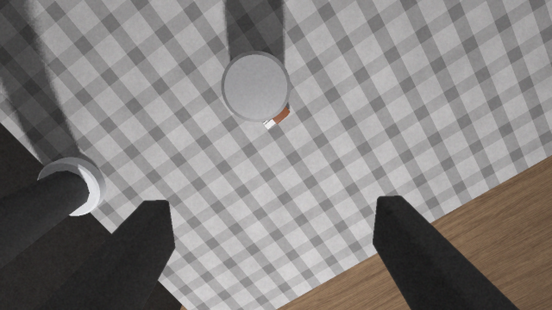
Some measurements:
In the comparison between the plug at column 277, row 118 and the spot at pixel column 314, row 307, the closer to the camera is the plug at column 277, row 118.
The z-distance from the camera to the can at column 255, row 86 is 28.7 centimetres.
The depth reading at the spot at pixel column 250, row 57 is 27.9 centimetres.
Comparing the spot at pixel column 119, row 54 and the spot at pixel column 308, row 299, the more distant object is the spot at pixel column 308, row 299.
